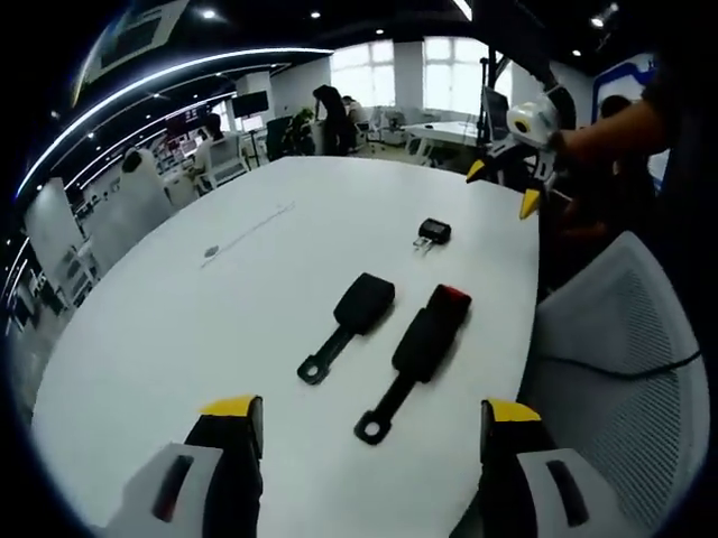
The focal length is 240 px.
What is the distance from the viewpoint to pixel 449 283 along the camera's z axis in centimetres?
33.4

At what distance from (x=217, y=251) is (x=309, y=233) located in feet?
0.709

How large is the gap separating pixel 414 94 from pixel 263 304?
4.573m

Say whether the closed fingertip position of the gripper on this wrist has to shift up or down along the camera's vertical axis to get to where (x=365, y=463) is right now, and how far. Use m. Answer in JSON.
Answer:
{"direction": "down", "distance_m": 0.107}

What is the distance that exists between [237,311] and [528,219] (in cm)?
64.7

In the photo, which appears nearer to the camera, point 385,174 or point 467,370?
point 467,370

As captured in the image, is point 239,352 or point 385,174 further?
point 385,174

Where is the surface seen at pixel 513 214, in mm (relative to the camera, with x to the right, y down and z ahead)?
(356, -173, 490)

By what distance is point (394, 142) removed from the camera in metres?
3.785

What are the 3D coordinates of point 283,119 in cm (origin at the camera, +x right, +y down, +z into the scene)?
(-99.8, -194.2, 215.9)

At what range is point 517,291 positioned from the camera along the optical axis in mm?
311

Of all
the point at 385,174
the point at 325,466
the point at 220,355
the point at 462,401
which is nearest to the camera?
the point at 325,466

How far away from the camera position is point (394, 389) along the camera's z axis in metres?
0.226

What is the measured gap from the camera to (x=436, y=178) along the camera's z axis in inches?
25.73

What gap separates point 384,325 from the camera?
28.8 cm

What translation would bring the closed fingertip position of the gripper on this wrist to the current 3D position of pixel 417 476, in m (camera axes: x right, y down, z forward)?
(0.041, 0.117, 0.046)

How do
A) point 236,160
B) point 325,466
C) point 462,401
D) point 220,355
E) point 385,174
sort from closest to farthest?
point 325,466 → point 462,401 → point 220,355 → point 385,174 → point 236,160

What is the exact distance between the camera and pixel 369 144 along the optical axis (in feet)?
12.304

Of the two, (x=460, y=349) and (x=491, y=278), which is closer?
(x=460, y=349)

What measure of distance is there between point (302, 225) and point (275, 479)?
17.72 inches

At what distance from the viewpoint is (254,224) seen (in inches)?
20.06

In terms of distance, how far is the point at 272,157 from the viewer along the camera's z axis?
228.2cm

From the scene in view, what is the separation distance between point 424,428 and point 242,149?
2923 mm

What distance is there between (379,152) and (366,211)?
3.282m

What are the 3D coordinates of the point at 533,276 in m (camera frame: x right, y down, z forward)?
(0.279, -0.015, 0.334)

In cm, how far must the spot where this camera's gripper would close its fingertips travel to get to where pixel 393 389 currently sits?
12.2

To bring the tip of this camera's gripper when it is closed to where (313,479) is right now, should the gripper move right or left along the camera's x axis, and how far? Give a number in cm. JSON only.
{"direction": "left", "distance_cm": 5.5}
